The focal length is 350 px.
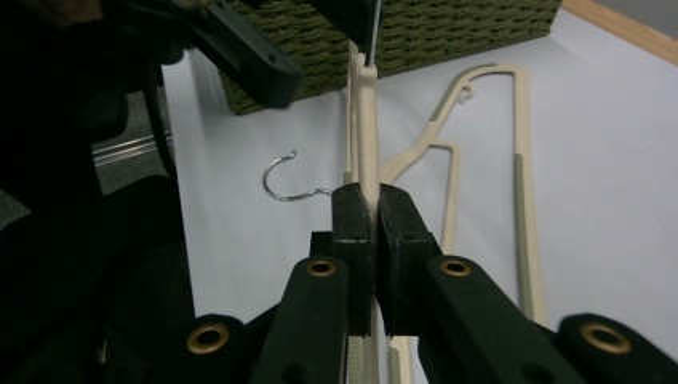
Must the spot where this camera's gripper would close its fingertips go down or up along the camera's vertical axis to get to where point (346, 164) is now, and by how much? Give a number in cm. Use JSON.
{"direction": "up", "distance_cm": 2.9}

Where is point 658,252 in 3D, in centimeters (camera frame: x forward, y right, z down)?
(22.5, 20.9, 3.9)

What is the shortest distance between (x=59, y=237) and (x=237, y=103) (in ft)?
0.672

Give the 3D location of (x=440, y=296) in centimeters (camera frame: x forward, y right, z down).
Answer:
(6.4, 1.9, 1.9)

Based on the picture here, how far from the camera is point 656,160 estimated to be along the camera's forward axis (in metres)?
0.274

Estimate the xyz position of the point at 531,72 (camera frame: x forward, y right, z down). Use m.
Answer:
(0.359, 0.201, -0.124)

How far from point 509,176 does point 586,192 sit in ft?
0.179

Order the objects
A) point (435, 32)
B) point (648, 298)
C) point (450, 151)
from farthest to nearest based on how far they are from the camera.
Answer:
1. point (435, 32)
2. point (450, 151)
3. point (648, 298)

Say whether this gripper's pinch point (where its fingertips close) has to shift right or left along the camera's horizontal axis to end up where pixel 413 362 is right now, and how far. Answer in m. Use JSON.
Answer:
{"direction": "right", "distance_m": 0.032}

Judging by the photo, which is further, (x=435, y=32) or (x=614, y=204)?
(x=435, y=32)

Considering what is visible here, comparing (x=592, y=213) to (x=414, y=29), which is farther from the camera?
(x=414, y=29)

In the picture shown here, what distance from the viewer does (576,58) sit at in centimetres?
37.2

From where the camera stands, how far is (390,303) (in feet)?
0.252

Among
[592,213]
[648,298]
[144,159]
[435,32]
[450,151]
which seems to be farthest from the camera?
[144,159]

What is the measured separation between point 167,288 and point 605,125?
0.415 m

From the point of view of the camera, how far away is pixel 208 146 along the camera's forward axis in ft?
1.022

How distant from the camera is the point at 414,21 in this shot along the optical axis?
33.0 cm

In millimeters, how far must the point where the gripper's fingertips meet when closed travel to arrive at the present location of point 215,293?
152

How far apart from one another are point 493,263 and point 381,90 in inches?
8.02

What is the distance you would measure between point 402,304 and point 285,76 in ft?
0.346

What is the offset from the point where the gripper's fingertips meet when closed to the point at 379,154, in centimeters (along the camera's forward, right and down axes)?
(18.2, 2.6, -3.8)

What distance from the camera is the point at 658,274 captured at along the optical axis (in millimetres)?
215

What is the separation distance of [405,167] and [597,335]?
9.08 inches

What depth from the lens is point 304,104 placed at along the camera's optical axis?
0.343 meters

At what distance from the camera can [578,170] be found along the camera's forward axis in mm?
272

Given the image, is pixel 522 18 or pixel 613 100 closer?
pixel 613 100

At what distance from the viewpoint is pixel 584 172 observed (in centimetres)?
27.1
